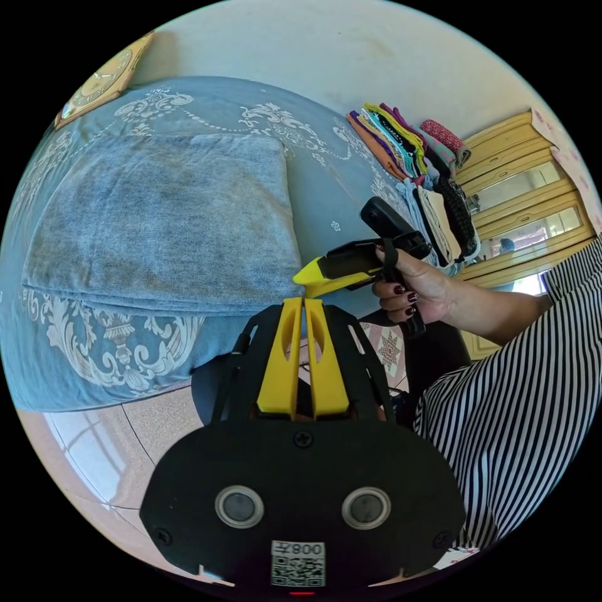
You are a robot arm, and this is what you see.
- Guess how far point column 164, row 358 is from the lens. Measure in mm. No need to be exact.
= 193
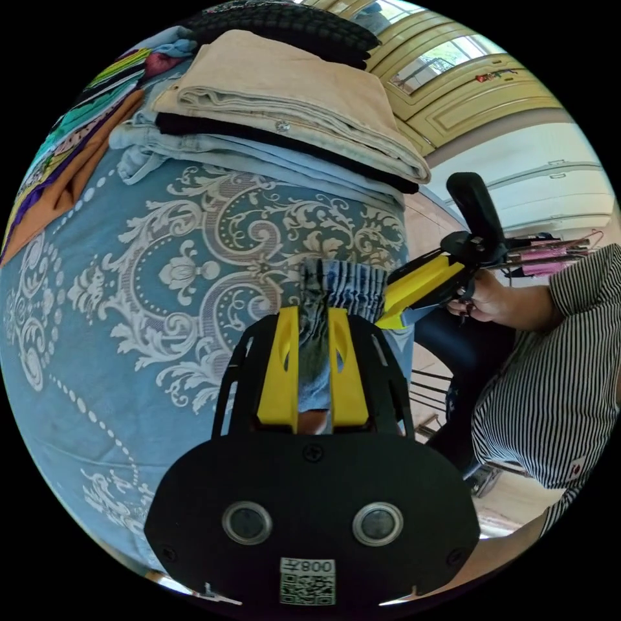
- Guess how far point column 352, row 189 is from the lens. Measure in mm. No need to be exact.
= 272
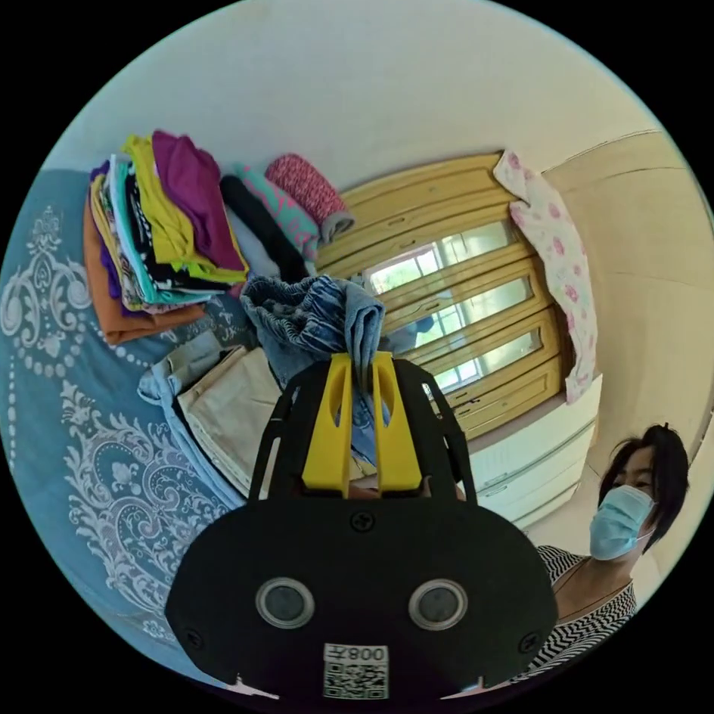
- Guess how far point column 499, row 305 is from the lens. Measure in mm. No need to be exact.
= 1431
